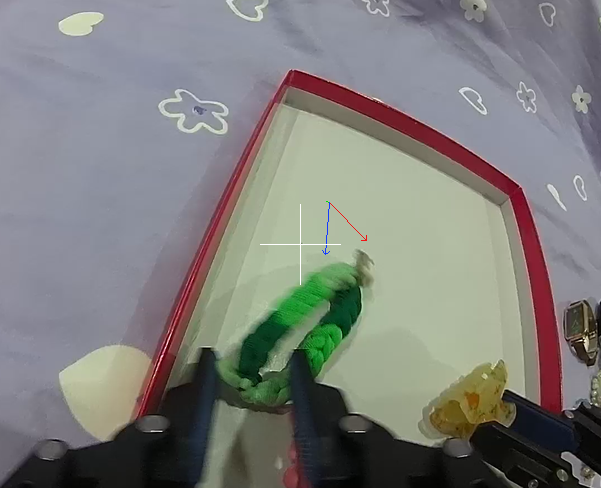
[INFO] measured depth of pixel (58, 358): 10 cm.
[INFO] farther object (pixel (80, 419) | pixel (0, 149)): Pixel (0, 149).
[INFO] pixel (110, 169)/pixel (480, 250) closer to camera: Pixel (110, 169).
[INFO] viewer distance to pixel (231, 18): 24 cm.
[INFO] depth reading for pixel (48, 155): 14 cm.
